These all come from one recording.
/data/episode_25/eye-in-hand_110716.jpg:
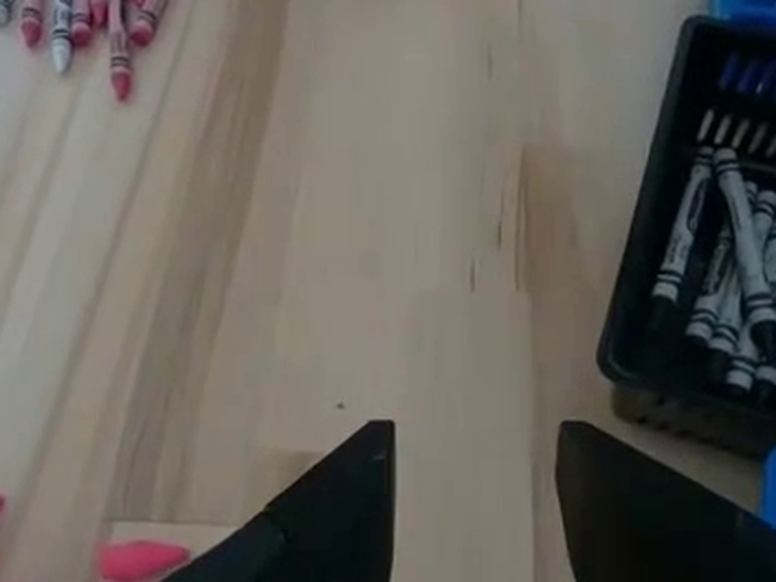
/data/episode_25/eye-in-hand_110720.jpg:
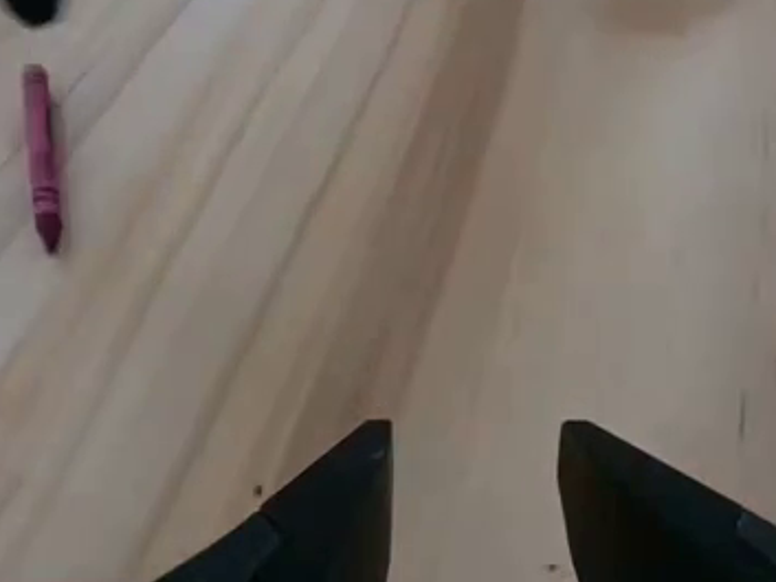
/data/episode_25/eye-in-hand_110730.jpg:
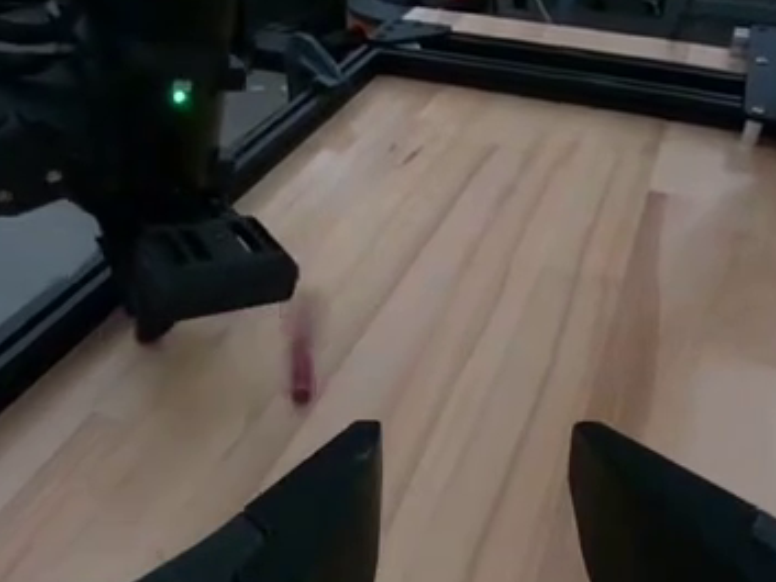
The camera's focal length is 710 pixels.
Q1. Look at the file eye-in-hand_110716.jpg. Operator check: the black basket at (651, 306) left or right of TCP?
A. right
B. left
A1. A

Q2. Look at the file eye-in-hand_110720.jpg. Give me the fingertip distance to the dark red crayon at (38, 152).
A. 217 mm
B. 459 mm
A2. A

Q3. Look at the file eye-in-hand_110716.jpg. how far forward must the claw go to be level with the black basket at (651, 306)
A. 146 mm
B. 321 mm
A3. A

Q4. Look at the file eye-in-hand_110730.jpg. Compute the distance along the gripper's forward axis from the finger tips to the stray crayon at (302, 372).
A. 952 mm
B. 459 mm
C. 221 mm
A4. C

